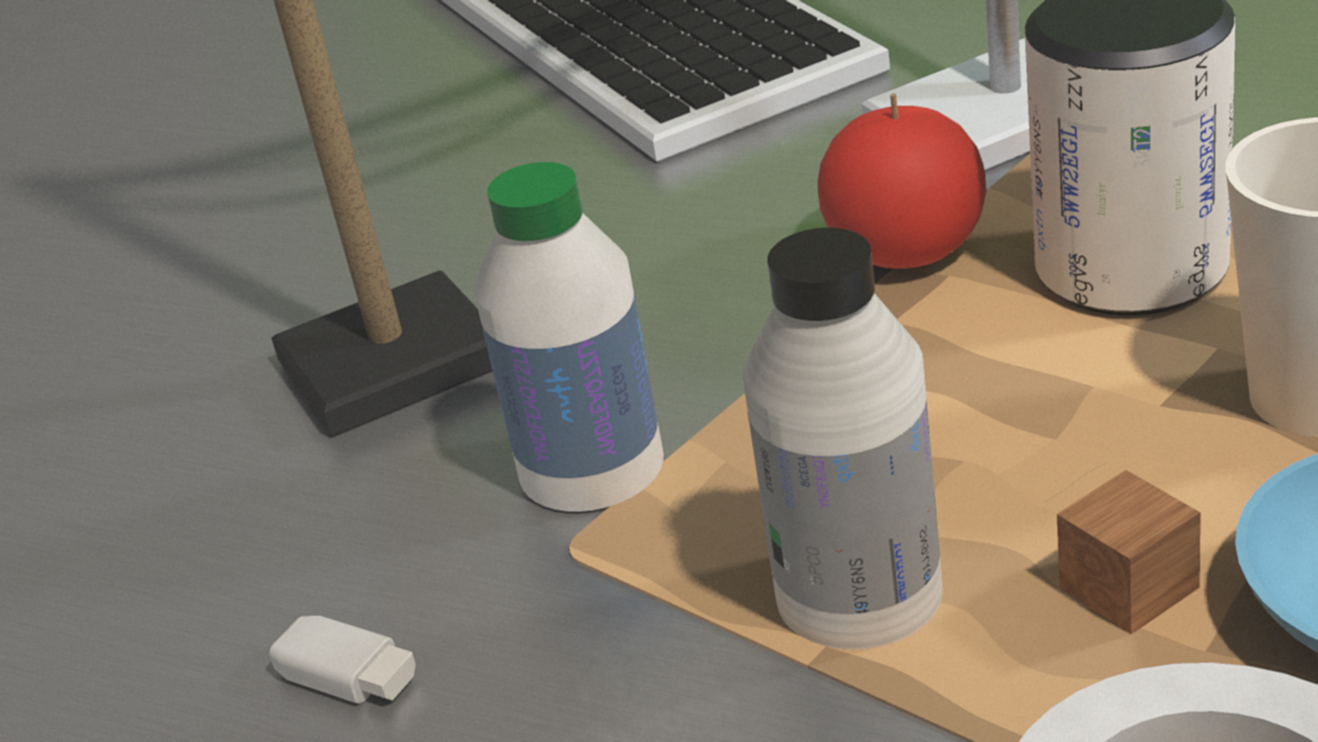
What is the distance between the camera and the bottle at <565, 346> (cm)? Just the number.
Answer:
64.0
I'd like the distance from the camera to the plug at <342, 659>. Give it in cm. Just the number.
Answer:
61.6
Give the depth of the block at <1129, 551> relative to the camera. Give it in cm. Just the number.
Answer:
57.4
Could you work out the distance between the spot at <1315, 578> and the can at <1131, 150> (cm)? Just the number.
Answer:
17.4
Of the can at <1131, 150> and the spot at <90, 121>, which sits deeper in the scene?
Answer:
spot at <90, 121>
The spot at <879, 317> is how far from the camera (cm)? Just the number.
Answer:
55.6
